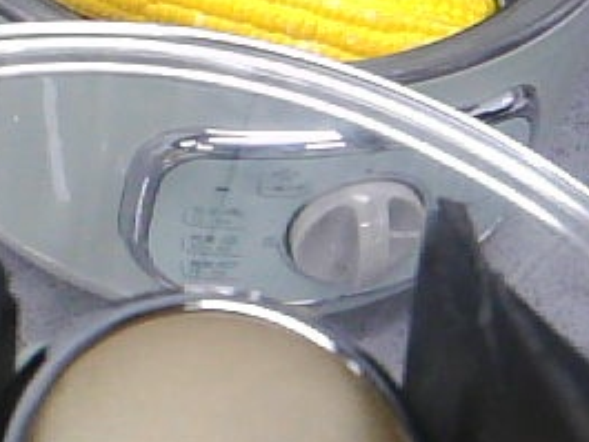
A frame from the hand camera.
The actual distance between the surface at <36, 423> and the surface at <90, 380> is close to 0.6 cm.
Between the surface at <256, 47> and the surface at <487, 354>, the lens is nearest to the surface at <487, 354>.
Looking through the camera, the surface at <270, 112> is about 20.6 cm away.
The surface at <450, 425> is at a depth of 11.0 cm.
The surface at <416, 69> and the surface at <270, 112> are 7.8 cm apart.
